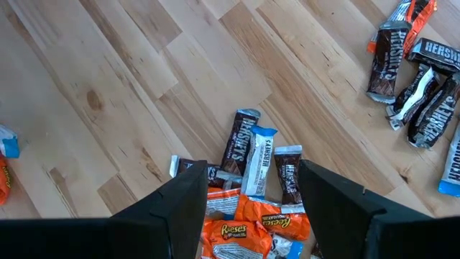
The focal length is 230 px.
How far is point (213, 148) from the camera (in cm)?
29.0
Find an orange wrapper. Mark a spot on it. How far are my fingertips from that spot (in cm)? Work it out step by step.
Where the fingertips would meet: pixel (257, 170), depth ~ 10.9 cm
Orange wrapper: pixel (288, 224), depth ~ 25.8 cm
Ahead = object depth - fingertip depth = 25.8 - 10.9 = 14.9 cm
Right of the fingertips ~ 4.9 cm
Down from the fingertips ~ 8.5 cm
Total distance = sqrt(ahead**2 + right**2 + down**2) = sqrt(14.9**2 + 4.9**2 + 8.5**2) = 17.8 cm
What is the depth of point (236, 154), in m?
0.273
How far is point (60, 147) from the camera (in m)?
0.321
